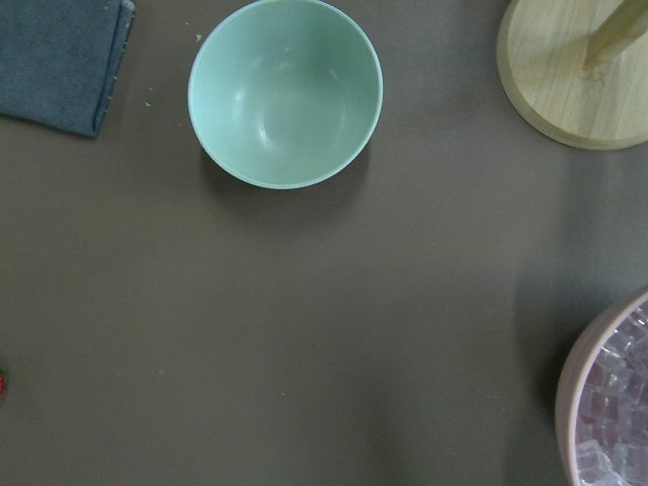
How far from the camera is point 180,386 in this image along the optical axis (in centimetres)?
37.9

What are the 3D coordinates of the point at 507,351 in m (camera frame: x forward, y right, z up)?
(0.355, 0.140, -0.084)

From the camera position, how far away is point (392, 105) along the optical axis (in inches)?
14.71

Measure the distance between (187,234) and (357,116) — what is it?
0.547ft

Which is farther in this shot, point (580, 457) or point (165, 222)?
point (165, 222)

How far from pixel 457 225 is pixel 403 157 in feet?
0.223

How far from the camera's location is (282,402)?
372mm

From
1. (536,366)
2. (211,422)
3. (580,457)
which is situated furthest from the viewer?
(211,422)

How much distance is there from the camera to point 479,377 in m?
0.357

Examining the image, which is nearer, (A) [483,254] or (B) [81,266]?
(A) [483,254]

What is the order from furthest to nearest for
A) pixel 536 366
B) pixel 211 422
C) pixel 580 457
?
pixel 211 422 → pixel 536 366 → pixel 580 457

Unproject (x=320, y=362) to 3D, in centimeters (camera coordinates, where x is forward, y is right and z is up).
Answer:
(37.1, -0.3, -9.7)

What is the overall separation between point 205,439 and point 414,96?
32.3 cm

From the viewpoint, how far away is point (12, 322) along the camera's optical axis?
394 mm

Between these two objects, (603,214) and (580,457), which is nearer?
(580,457)

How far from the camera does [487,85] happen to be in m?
0.368

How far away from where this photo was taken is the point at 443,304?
363mm

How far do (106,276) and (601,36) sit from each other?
1.380 feet

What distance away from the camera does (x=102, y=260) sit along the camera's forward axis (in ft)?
1.277

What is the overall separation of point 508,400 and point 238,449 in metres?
0.214

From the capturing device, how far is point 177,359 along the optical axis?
380mm

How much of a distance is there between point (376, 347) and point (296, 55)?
0.237 meters

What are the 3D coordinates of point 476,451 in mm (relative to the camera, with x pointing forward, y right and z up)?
(355, 116, -160)
